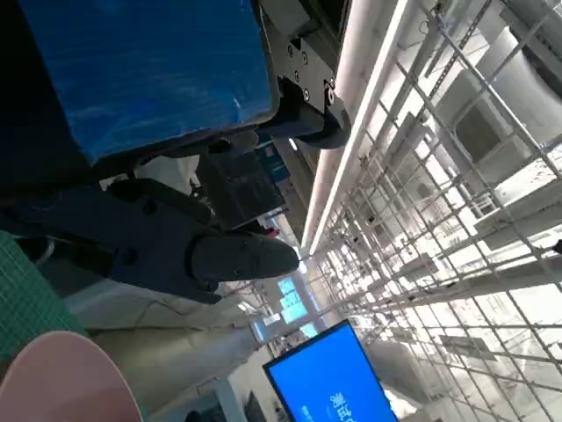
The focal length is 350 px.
Given 660cm, is point column 457, row 85 nearer the camera than that? Answer: Yep.
What's nearer the camera in this picture, point column 375, row 302 or point column 307, row 356? Answer: Should be point column 307, row 356.
Ranking point column 506, row 12 and point column 474, row 103 by distance from the camera, which comes out farther? Answer: I'd go with point column 474, row 103.
